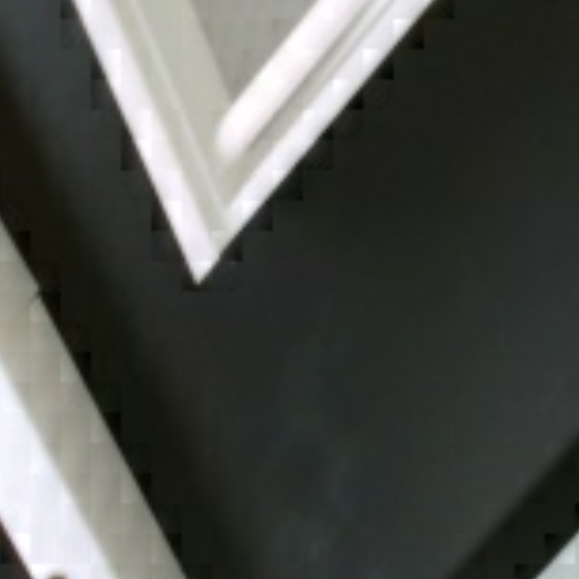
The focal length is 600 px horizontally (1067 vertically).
what depth is the spot at (126, 210) at Approx. 7.8in.
Along the viewing direction, how far away is the spot at (115, 51)? Approx. 5.2in.
Along the viewing direction, how far away is the spot at (183, 474)? Approx. 8.3in.
More than 5.3in between the camera and the spot at (58, 134)? Yes or no? Yes.
In terms of distance from the camera, by what margin does the spot at (270, 278) exceed the spot at (164, 111)? Approx. 2.5in.
